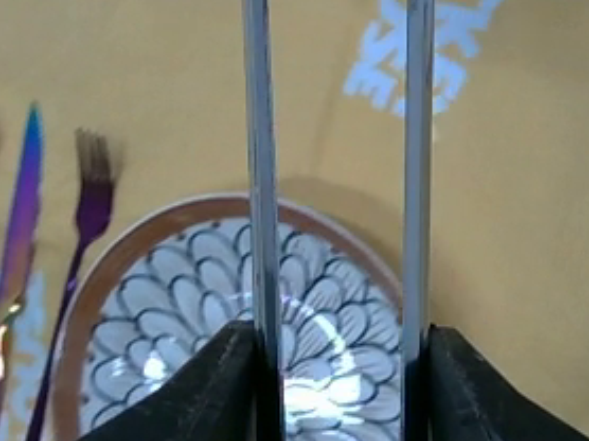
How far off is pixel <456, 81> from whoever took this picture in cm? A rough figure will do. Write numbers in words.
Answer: Thirty-seven centimetres
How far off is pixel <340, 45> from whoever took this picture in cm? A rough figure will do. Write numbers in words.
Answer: Thirty-nine centimetres
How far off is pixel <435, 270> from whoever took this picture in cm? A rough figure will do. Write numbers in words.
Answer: Thirty-seven centimetres
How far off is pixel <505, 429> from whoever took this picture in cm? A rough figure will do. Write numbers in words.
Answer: Nine centimetres
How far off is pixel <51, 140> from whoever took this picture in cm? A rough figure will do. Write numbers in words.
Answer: Forty-seven centimetres
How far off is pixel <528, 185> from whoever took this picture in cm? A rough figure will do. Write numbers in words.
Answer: Thirty-five centimetres
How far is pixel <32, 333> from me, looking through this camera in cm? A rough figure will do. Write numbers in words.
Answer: Forty-eight centimetres
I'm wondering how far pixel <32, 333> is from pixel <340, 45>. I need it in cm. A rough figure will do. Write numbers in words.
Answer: Twenty-four centimetres
